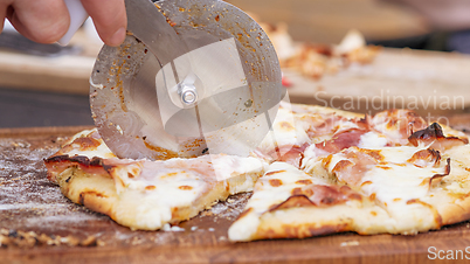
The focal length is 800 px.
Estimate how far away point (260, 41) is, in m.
0.444
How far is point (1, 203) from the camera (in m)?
0.406
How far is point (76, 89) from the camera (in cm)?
66.5
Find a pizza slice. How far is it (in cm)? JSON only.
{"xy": [147, 181], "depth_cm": 40.7}
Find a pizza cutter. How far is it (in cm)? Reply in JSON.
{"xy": [186, 80], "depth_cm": 43.5}
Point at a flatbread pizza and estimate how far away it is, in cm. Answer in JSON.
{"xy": [302, 176], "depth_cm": 42.4}
